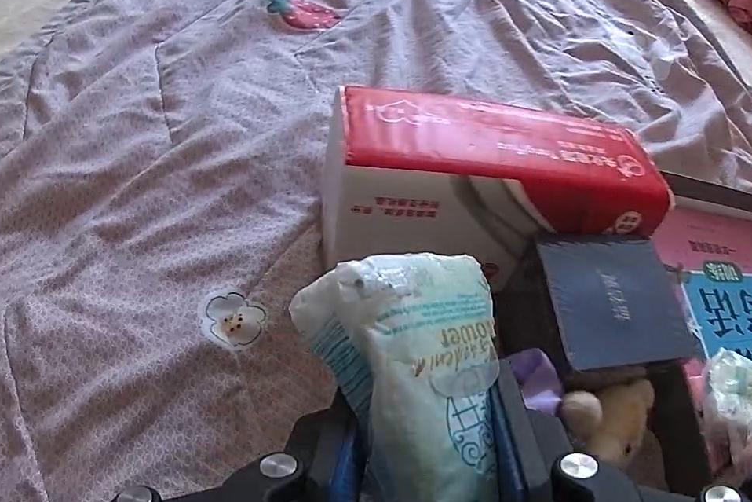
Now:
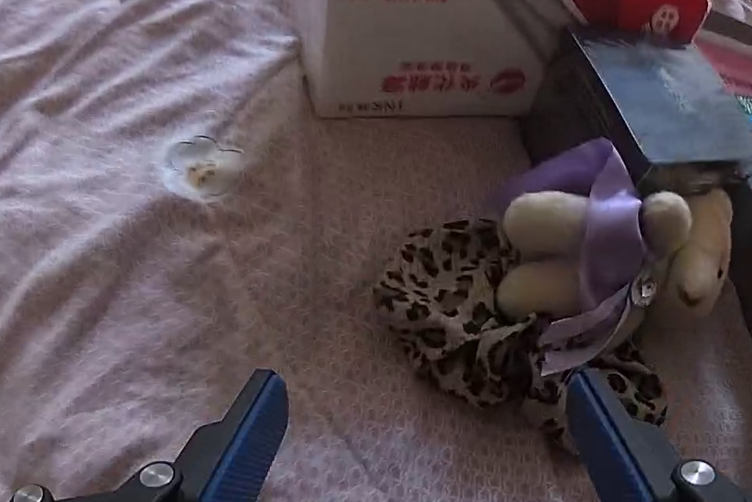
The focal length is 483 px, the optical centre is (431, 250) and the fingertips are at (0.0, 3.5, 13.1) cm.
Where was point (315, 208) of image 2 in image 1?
[316, 367]
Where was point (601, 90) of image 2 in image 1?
[549, 304]
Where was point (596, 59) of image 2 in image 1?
[552, 272]
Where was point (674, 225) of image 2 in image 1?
[584, 419]
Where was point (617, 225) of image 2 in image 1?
[540, 415]
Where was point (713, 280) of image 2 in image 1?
[621, 455]
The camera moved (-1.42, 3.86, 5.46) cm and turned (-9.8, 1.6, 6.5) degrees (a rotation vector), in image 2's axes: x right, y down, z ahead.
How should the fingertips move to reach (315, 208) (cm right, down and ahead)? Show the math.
In image 1: (316, 367)
Lens distortion: too large to triangulate
Depth by eye ≈ 17.2 cm
Right of the camera = (x − centre x) × depth ÷ focal length = (315 − 431) × 17.2 ÷ 483 = -4.1 cm
Down from the camera = (y − centre y) × depth ÷ focal length = (208 − 250) × 17.2 ÷ 483 = -1.5 cm
From the fingertips = (right, down, depth) − fingertips = (-4.1, -1.5, 17.2) − (0.0, 3.5, 13.1) = (-4.1, -5.0, 4.1) cm
Between the fingers? no
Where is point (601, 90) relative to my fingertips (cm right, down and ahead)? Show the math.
In image 1: (549, 304)
Lens distortion: too large to triangulate
Depth by eye ≈ 16.1 cm
Right of the camera ≈ 6.2 cm
Down from the camera ≈ -5.8 cm
From the fingertips = (right, down, depth) − fingertips = (6.2, -5.8, 16.1) − (0.0, 3.5, 13.1) = (6.2, -9.3, 3.0) cm
Between the fingers? no
